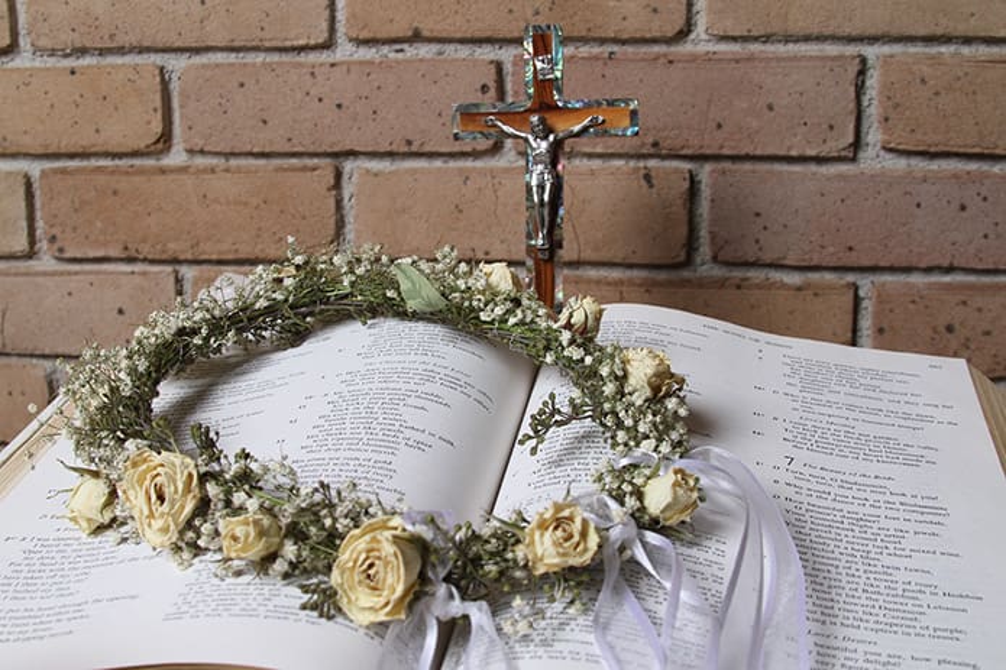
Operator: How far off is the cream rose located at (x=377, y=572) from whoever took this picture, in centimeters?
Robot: Approximately 57.3 centimeters
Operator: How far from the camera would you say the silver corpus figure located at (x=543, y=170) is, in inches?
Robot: Approximately 29.6 inches
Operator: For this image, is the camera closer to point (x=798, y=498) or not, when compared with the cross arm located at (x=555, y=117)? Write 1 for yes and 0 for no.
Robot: 1
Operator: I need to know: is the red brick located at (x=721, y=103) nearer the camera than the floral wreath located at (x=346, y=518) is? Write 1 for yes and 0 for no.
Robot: 0
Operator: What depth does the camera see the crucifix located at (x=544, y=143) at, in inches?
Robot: Approximately 29.6 inches
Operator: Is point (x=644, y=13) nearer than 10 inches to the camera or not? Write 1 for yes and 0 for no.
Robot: 0
